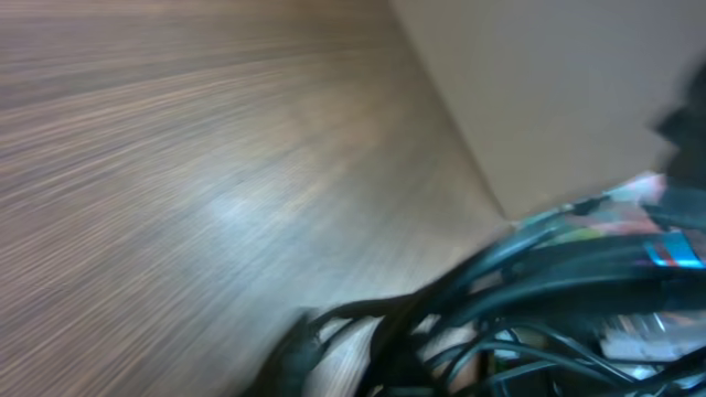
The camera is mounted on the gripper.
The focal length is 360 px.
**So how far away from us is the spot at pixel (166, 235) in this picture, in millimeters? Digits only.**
233

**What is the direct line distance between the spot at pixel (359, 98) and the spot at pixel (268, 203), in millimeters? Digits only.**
265

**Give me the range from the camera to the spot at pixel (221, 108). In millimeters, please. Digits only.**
307

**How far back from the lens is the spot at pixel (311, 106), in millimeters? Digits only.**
413

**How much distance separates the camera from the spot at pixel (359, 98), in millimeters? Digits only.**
515

